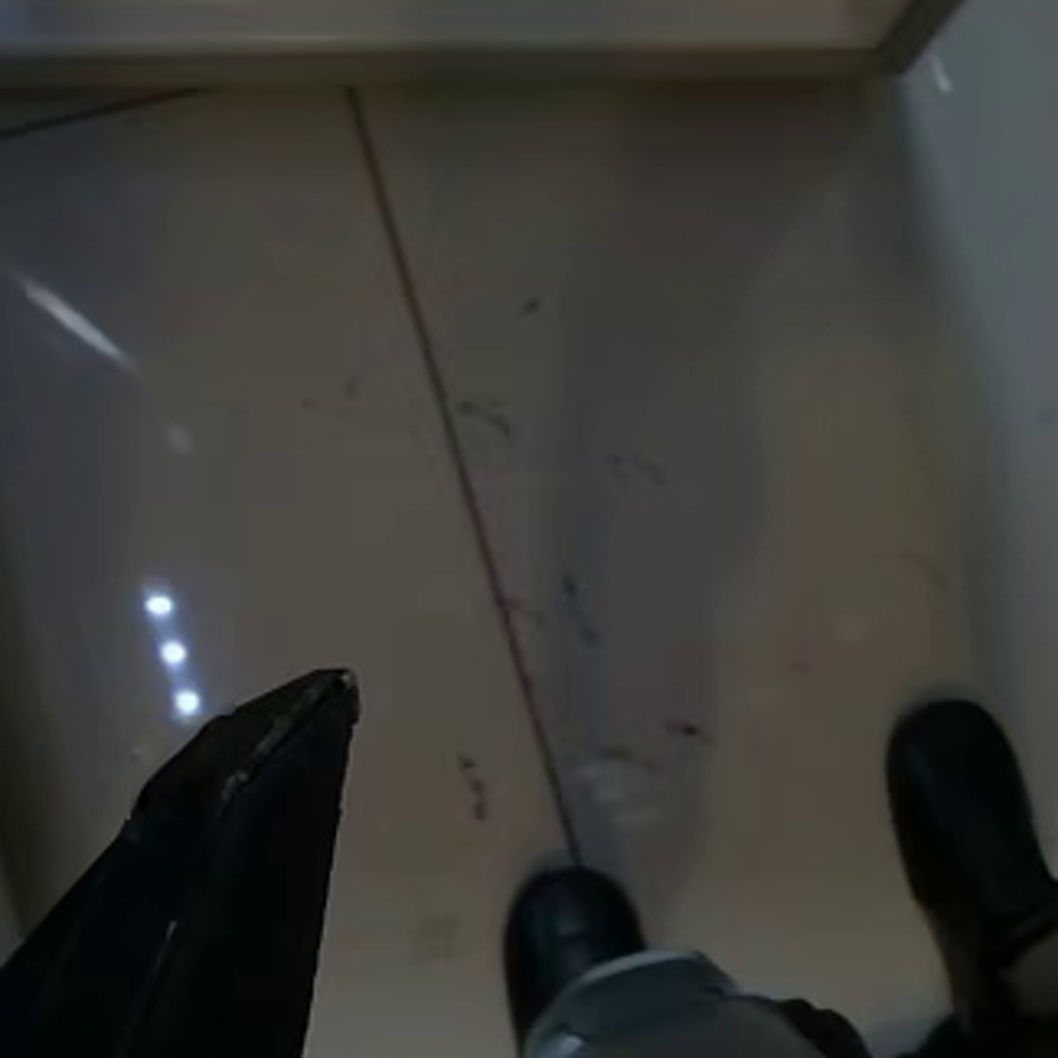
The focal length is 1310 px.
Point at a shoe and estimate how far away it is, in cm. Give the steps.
Pixel: (569, 919)
Edge pixels: (507, 975), (621, 888)
Apparent size = √((621 − 507)² + (975 − 888)²) = 143 px
True size ≈ 6.3 cm
Depth = focal length × true size ÷ apparent size = 1310 × 6.3 ÷ 143 = 57.7 cm
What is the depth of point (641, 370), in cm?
60.9
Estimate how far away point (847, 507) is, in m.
0.620
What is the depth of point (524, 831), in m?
0.593
